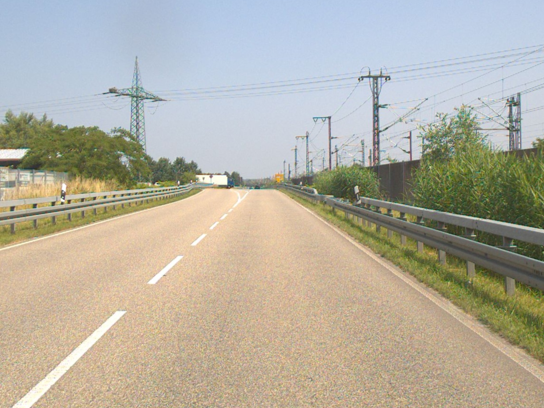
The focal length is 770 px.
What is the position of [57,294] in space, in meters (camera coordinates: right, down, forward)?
(-2.84, 1.14, 10.23)

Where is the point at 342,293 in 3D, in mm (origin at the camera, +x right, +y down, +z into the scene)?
(939, 1145, 10296)

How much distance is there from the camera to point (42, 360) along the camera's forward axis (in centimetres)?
652

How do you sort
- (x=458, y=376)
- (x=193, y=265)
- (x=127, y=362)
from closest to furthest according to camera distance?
(x=458, y=376), (x=127, y=362), (x=193, y=265)

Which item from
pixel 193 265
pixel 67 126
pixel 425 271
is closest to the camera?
pixel 425 271

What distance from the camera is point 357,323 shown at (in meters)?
8.32

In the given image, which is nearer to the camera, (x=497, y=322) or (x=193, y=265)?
(x=497, y=322)

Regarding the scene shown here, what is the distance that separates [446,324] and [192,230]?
15069 millimetres

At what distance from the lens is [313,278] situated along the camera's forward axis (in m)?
12.0

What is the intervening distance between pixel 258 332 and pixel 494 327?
2.49 meters

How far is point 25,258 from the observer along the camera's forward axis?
14.7 metres

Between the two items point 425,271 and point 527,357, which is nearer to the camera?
point 527,357

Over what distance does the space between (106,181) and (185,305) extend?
36.9m

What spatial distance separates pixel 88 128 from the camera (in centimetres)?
4670

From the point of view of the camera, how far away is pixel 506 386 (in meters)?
5.96

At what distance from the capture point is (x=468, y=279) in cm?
1116

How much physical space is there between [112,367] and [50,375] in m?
0.53

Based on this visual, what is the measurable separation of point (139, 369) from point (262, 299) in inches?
148

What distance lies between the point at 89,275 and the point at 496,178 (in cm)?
812

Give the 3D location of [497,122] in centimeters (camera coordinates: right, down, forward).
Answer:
(2005, -692, 6775)

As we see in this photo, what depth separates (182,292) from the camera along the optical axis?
1043 cm

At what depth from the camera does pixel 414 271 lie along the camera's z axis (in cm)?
1253
